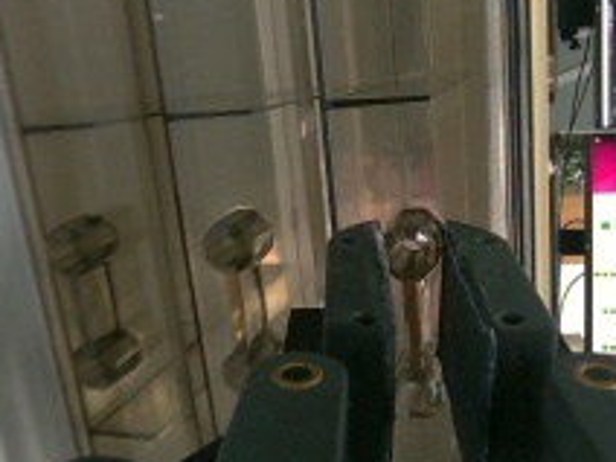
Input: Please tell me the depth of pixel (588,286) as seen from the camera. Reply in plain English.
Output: From where the picture was taken, pixel (588,286) is about 82.9 in away.
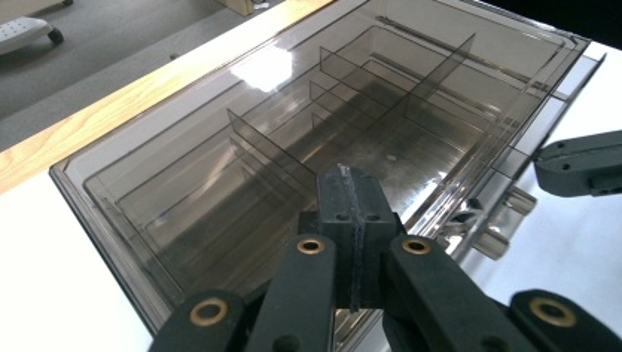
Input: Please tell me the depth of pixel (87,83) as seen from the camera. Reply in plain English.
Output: From where the picture was taken, pixel (87,83) is about 50.2 in away.
